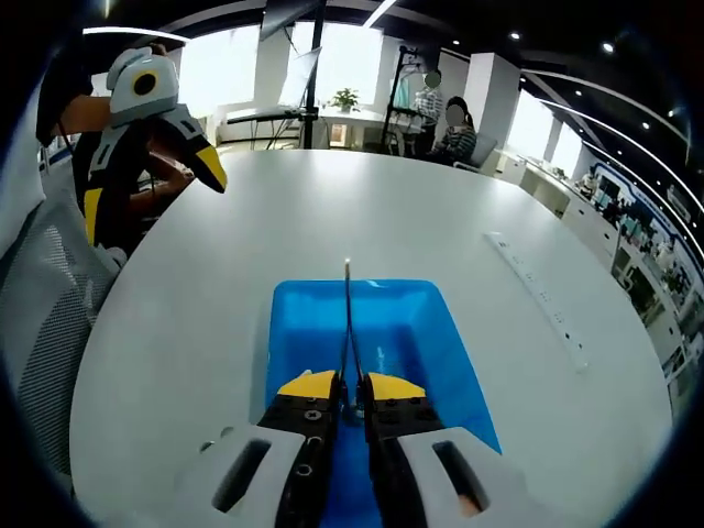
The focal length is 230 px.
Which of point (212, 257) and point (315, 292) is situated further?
point (212, 257)

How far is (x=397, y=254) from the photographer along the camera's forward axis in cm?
28.6

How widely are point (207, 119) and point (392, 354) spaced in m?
4.356

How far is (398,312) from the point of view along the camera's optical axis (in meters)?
0.189

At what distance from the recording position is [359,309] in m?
0.179

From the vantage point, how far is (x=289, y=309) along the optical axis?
16.3cm

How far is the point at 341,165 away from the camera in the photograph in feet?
1.752

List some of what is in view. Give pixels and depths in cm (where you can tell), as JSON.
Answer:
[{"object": "container", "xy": [407, 331], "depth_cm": 19.4}, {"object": "tweezers", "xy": [349, 319]}]

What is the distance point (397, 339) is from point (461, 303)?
96 millimetres

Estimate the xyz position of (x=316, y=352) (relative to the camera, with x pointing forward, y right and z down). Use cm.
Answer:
(17.4, -2.9, 6.6)

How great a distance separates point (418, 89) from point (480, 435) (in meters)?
2.117

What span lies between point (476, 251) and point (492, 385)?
216 mm

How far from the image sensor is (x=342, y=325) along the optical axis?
18.6 cm

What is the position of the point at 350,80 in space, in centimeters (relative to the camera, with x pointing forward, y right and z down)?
(294.7, -5.0, -313.9)

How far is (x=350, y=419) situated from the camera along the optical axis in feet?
0.449

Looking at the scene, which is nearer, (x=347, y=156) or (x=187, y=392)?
(x=187, y=392)

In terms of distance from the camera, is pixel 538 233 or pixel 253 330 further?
pixel 538 233

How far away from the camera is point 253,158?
0.528 m
